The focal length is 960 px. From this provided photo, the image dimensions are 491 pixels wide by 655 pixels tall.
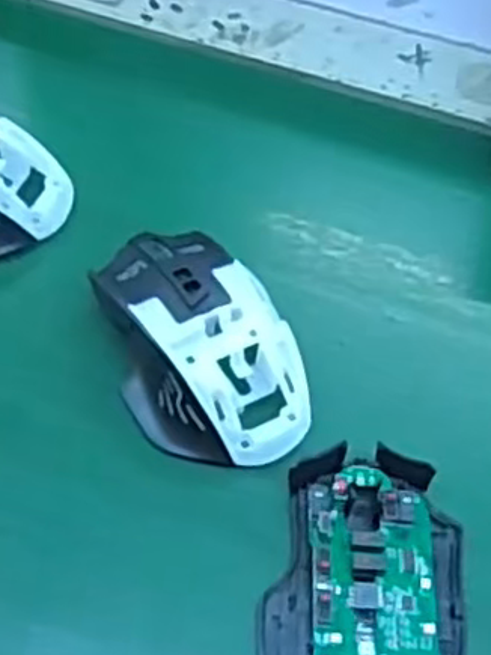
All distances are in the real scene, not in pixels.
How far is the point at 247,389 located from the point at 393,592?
0.099 m

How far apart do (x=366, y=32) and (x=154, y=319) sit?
0.236 metres

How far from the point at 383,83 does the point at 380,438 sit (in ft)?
0.689

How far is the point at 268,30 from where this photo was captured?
1.739 ft

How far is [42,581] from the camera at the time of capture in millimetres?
355

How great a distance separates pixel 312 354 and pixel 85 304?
0.101 m

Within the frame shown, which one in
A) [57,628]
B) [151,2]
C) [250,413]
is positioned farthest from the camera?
[151,2]

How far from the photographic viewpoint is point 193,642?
13.58 inches

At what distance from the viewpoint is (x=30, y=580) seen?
13.97 inches

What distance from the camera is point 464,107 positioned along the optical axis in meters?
0.508

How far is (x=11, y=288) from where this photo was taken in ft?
1.400

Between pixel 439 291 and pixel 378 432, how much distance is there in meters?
0.085

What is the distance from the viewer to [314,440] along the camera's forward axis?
0.386 metres

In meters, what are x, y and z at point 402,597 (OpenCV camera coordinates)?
(0.059, 0.101, 0.353)

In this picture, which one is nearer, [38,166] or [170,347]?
[170,347]

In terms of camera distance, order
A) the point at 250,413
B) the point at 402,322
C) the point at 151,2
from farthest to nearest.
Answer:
the point at 151,2 → the point at 402,322 → the point at 250,413

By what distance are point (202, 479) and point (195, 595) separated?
4.7cm

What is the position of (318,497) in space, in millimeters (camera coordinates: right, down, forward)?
(28, 66, 368)

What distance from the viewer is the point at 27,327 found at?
415 millimetres

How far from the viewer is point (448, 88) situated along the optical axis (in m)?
0.514

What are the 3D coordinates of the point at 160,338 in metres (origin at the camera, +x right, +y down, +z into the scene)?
(-0.034, 0.004, 0.377)

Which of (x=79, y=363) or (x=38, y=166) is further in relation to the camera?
(x=38, y=166)
